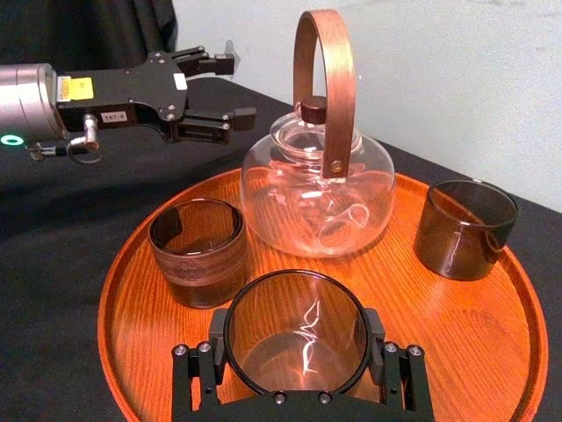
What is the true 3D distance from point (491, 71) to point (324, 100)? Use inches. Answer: My estimate is 8.2 in.
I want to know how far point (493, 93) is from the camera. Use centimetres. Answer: The camera is 36.4 cm from point (493, 93).
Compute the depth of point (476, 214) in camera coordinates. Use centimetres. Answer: The camera is 29.5 cm from point (476, 214).
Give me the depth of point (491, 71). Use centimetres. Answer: Its depth is about 35.8 cm.
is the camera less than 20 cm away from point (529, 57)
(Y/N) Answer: N.
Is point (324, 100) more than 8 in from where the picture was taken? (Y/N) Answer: Y.
